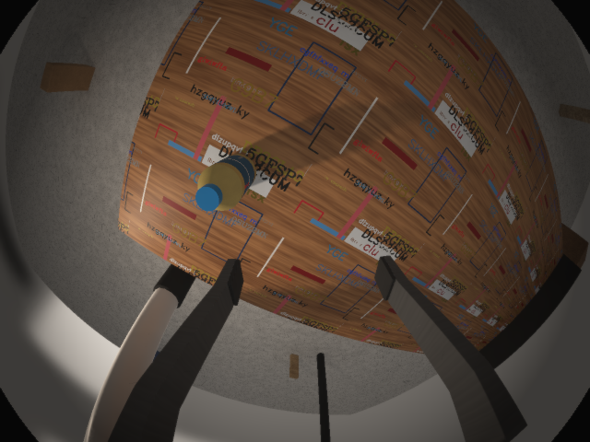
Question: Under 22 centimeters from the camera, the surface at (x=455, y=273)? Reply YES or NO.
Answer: NO

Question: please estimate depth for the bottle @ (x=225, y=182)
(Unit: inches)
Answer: 9.5

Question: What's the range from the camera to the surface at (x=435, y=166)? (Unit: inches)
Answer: 13.1

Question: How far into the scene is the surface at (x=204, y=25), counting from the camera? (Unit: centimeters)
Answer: 22.6

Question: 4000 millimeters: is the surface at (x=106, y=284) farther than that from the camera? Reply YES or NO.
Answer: NO

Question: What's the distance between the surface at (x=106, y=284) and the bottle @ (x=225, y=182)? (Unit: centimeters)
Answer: 267.6

